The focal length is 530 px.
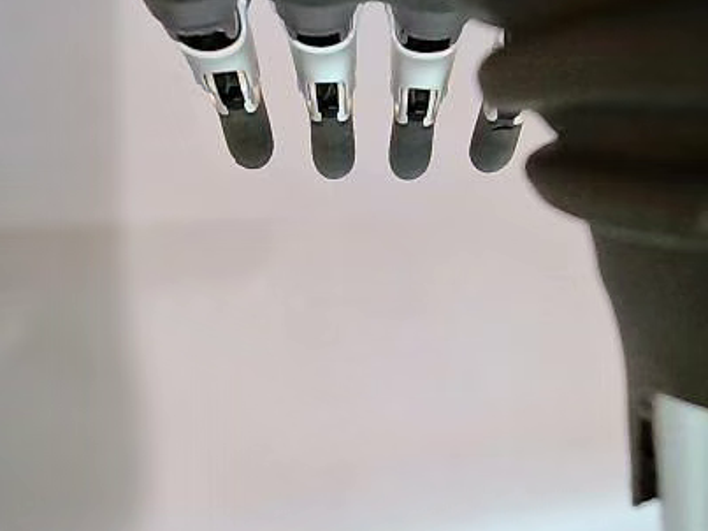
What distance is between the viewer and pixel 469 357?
20.08 inches

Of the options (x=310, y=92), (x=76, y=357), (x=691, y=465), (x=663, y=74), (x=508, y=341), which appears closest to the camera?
(x=663, y=74)

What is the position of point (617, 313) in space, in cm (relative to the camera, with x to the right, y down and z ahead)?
(4.2, 0.8, 8.2)

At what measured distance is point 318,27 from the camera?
12.0cm

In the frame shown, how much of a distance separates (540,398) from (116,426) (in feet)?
1.27

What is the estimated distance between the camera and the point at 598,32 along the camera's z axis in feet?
0.19

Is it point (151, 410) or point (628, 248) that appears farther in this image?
point (151, 410)

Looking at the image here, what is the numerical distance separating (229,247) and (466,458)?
293 millimetres

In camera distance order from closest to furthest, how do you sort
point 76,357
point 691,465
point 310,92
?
point 691,465 < point 310,92 < point 76,357

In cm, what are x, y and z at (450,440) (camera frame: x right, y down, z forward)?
(9.2, 16.4, 49.4)

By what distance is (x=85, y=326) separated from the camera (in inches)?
17.39

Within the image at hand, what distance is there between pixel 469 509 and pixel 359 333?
19.3 cm

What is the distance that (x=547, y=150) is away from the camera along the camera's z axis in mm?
78

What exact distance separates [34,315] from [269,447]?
216 mm

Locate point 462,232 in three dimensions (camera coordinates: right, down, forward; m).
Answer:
(0.111, -0.032, 0.525)

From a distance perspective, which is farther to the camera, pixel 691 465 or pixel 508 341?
pixel 508 341

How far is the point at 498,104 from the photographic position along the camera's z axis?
3.05 inches

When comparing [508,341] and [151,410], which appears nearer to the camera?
[151,410]

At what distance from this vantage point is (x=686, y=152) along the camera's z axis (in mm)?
64

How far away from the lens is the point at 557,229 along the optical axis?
1.839ft

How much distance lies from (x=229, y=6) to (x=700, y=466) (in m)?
0.12

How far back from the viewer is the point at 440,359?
502 mm

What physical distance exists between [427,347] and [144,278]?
0.850 feet
